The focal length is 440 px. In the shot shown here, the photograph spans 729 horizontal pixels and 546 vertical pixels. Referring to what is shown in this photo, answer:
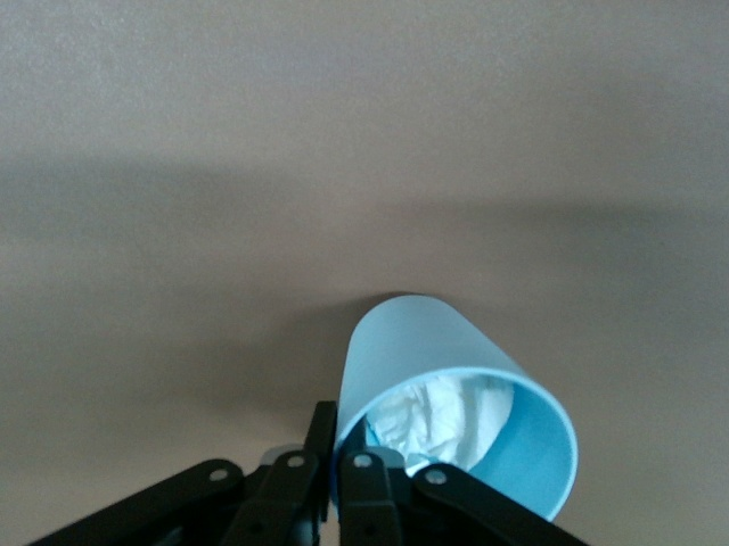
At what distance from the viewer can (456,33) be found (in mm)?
167

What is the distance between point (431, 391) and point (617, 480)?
0.141 m

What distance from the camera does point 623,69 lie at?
0.174 m

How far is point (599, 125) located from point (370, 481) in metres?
0.164

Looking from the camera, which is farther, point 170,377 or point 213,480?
point 170,377

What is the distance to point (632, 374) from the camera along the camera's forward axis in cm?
21.8

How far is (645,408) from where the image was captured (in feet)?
0.740

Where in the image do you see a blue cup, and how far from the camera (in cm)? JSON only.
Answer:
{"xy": [422, 354], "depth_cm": 13.6}

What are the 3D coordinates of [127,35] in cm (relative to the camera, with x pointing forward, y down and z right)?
(16.1, -8.9, -8.9)

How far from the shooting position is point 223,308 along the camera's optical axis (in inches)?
7.72

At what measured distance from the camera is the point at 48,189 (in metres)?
0.176

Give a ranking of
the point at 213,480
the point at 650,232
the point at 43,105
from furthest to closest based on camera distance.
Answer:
1. the point at 650,232
2. the point at 43,105
3. the point at 213,480

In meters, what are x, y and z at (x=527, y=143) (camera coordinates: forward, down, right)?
(0.181, -0.055, 0.066)

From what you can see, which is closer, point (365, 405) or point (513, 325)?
point (365, 405)

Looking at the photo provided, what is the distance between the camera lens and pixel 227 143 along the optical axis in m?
0.175

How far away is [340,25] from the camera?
6.45 inches

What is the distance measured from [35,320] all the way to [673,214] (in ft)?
0.938

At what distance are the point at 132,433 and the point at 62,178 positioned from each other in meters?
0.123
